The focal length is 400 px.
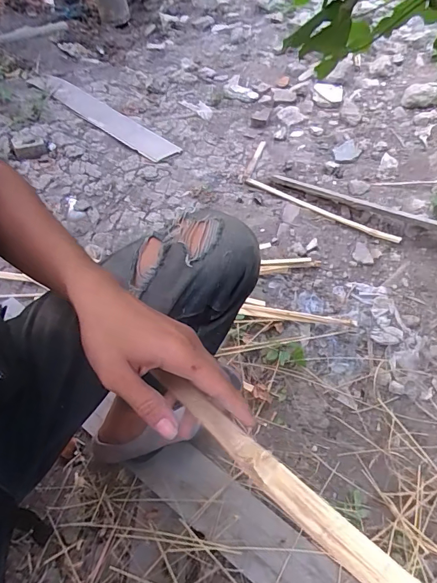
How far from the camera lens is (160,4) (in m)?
2.06

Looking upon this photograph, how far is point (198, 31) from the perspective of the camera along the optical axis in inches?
74.69

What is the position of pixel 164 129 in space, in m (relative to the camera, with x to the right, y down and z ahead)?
(-0.190, -0.571, 1.414)

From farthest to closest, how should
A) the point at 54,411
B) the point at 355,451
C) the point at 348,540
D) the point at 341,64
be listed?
the point at 341,64, the point at 355,451, the point at 54,411, the point at 348,540

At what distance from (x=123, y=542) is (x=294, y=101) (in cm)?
146.4

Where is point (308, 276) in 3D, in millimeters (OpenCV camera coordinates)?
(238, -40, 1064)

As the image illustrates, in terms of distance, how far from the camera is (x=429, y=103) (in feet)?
4.53

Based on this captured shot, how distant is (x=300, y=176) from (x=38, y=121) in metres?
0.93

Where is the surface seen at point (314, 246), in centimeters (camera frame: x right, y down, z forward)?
(26.5, -12.6, 110.8)

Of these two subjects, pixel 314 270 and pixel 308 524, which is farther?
pixel 314 270

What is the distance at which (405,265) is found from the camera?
1.06 metres

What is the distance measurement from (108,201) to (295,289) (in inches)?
23.98

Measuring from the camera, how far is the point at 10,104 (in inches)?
56.71

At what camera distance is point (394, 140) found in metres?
1.35

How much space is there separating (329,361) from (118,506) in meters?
0.52

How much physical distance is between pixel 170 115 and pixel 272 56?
0.58 metres

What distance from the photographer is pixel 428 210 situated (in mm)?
1139

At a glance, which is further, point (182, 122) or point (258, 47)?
point (258, 47)

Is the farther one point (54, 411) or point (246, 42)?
point (246, 42)

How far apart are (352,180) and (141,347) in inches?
43.75

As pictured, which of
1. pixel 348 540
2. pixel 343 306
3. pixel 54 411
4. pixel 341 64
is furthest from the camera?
pixel 341 64

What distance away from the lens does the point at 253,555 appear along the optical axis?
26.62 inches

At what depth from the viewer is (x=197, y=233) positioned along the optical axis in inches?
18.52
